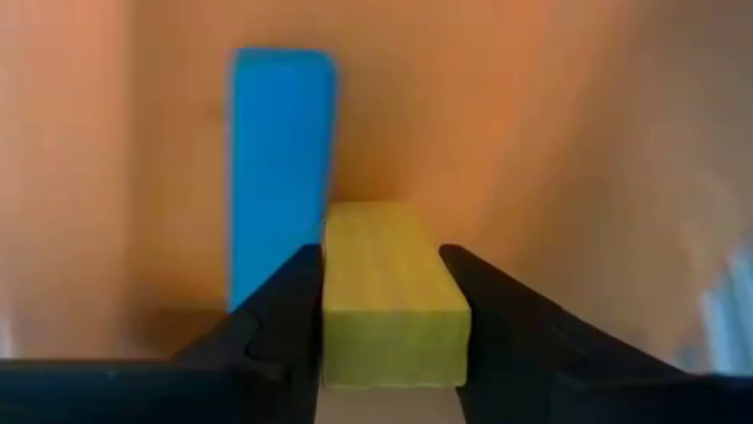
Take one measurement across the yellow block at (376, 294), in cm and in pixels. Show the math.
True size ≈ 2.3 cm
Opposite edges: (323, 294), (461, 294)
Apparent size = 461 - 323 = 138 px
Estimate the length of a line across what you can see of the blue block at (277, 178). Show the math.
True size ≈ 2.1 cm
Opposite edges: (232, 178), (327, 179)
Apparent size = √((327 - 232)² + (179 - 178)²) = 95 px
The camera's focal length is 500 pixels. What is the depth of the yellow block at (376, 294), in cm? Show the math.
Distance from the camera = focal length · true size / apparent size = 500 · 2.3 / 138 = 8.3 cm
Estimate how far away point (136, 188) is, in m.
0.13
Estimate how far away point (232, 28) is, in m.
0.12
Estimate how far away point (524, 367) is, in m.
0.07
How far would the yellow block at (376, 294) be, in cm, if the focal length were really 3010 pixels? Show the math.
Distance from the camera = focal length · true size / apparent size = 3010 · 2.3 / 138 = 50.2 cm
